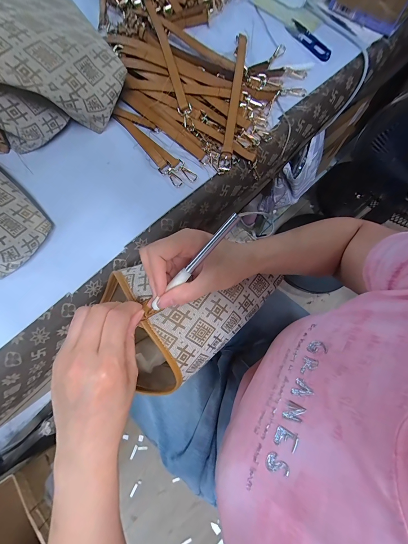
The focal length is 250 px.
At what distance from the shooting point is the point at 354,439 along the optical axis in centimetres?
17.7

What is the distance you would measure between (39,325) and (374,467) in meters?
0.393

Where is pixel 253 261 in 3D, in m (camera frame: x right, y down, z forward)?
(0.057, -0.013, 0.289)

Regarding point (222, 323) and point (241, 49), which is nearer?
point (222, 323)

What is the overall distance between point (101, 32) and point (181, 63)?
208mm

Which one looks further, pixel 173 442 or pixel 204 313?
pixel 173 442

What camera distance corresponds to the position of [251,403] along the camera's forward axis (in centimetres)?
26.6

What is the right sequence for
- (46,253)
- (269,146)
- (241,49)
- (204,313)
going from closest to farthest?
(204,313)
(46,253)
(269,146)
(241,49)

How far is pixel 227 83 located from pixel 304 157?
0.226m

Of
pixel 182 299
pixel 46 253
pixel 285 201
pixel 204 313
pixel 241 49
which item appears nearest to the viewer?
pixel 182 299

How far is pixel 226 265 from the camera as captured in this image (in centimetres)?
26.9

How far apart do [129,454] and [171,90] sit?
1131 mm

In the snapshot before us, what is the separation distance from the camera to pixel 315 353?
24.7 cm

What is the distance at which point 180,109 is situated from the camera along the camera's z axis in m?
0.421

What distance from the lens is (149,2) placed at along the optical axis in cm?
48.6

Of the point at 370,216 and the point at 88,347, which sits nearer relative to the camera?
the point at 88,347

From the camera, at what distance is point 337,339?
9.69 inches

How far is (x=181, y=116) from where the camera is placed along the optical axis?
420mm

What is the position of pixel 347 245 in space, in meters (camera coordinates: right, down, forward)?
(0.203, -0.037, 0.358)

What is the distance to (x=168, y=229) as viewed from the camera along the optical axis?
39.3 centimetres

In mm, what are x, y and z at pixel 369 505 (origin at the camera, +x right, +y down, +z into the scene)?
(99, 140, 152)

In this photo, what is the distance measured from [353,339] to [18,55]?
48.3 centimetres

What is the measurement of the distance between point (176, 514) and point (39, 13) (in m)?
1.336
